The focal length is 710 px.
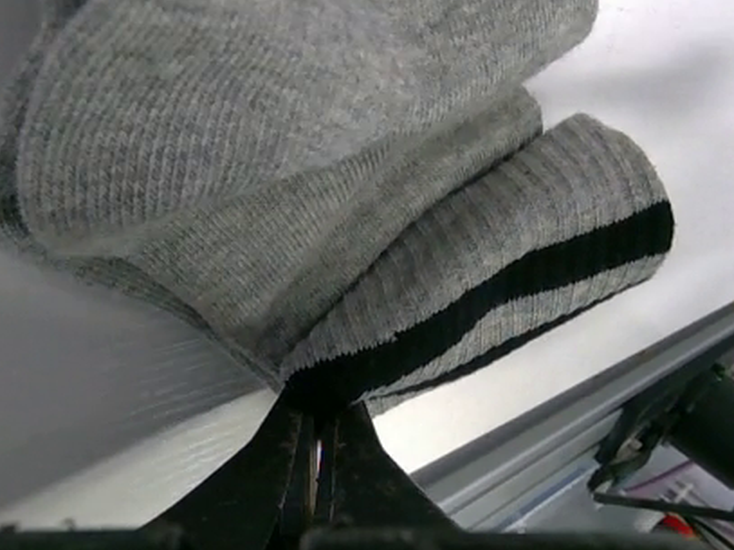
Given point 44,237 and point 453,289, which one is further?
point 453,289

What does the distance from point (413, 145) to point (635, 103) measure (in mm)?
109

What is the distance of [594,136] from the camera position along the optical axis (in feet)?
0.44

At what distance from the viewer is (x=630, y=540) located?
0.110 ft

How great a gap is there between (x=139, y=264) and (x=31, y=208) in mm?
24

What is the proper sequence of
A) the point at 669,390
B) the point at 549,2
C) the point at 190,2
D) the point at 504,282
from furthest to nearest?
the point at 669,390 → the point at 504,282 → the point at 549,2 → the point at 190,2

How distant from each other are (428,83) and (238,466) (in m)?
0.06

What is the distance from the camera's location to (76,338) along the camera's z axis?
0.11 metres

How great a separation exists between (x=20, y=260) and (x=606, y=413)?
34.2cm

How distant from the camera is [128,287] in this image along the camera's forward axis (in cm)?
10.7

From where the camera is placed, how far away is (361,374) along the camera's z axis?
12.6cm

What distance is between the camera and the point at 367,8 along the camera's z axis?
9.5cm

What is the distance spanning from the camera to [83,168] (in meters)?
0.08

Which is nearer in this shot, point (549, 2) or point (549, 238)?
point (549, 2)

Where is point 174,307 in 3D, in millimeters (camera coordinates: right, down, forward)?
(-32, 5, 115)

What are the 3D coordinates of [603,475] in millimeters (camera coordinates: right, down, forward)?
(147, 125, 433)

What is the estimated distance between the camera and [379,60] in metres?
0.10

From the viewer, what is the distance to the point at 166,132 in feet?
0.27

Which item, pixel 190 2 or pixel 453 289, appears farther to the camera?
pixel 453 289

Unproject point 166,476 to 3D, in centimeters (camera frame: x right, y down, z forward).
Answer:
(-4.3, 4.3, 14.7)

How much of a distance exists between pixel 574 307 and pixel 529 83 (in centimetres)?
5.2

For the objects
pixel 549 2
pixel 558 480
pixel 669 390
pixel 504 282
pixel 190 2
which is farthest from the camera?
pixel 669 390

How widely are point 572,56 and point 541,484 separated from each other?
10.46 inches
